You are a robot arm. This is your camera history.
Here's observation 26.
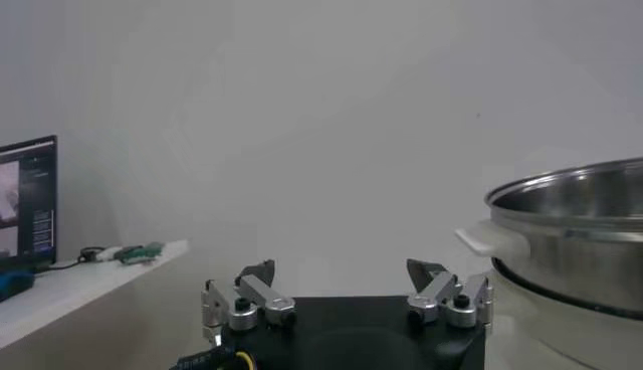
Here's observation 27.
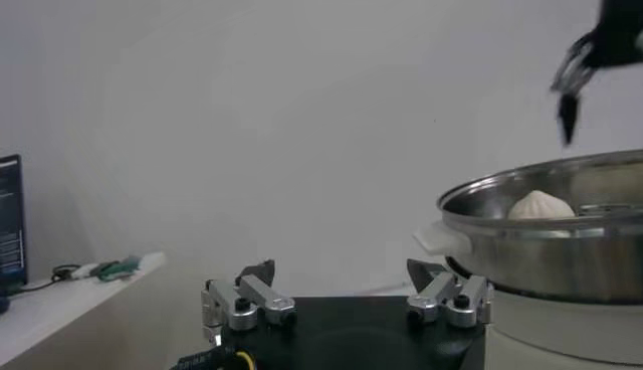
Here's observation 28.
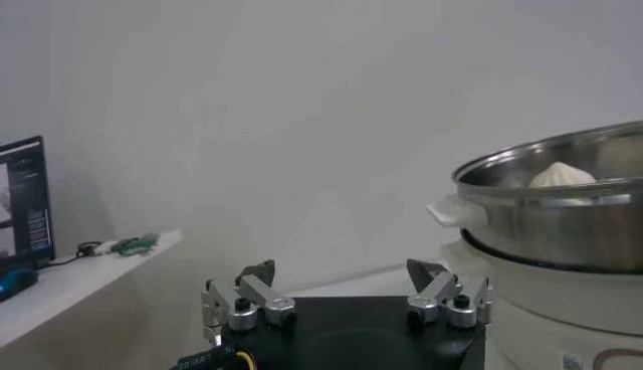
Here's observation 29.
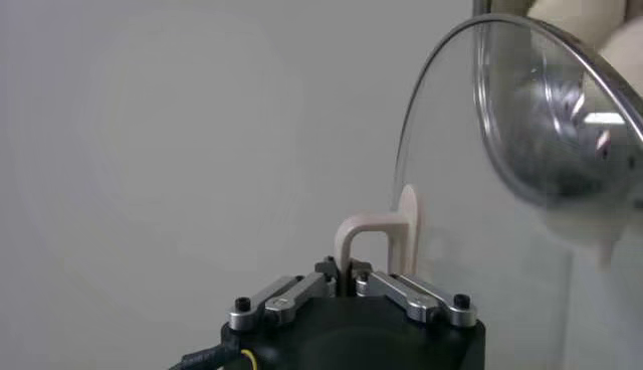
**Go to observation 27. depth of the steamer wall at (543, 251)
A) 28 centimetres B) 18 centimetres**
A)

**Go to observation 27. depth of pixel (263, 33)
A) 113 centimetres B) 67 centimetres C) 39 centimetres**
B)

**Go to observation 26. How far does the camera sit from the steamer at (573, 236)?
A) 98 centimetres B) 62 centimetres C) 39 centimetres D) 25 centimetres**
D)

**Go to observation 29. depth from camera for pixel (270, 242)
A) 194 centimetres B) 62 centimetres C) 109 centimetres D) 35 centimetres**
B)

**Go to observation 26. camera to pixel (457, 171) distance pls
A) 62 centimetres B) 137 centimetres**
A)

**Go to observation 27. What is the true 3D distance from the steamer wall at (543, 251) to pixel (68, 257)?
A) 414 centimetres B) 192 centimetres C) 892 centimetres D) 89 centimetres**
D)

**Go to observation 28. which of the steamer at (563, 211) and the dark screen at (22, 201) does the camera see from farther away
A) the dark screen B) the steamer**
A)

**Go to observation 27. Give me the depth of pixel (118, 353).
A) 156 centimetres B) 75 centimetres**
B)

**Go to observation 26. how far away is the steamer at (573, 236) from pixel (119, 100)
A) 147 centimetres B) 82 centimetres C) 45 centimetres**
B)

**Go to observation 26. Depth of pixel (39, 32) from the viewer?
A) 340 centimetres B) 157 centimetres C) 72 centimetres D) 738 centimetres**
C)

